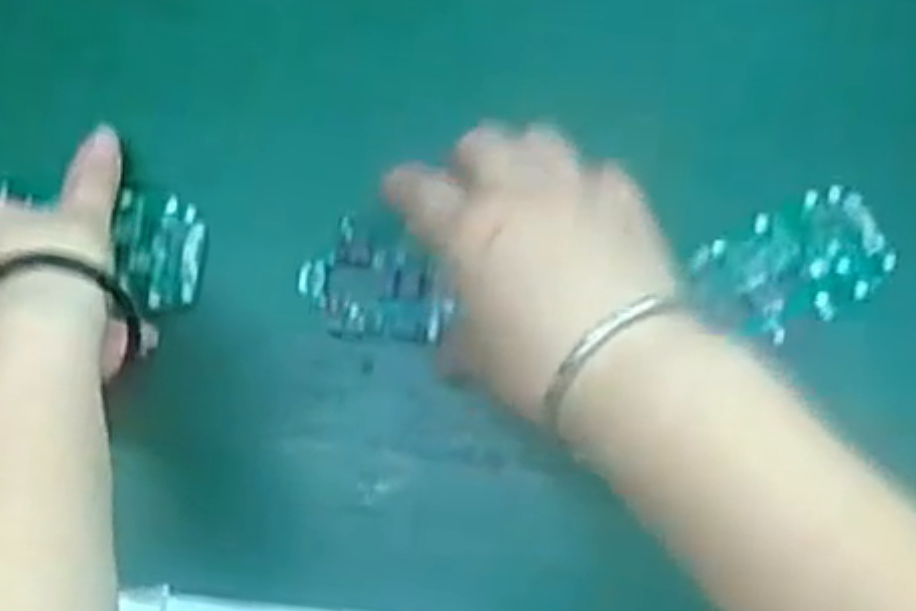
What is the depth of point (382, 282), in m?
0.52
